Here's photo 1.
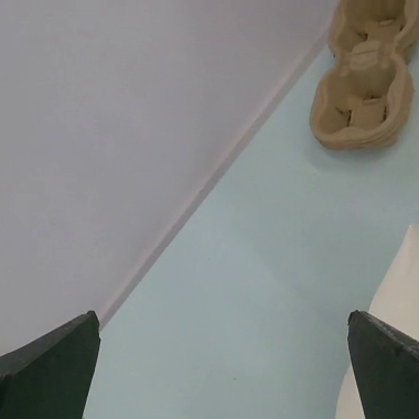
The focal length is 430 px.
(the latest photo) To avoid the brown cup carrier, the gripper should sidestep left.
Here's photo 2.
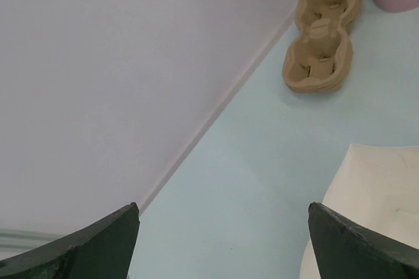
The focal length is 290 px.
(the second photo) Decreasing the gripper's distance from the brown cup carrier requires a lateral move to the right.
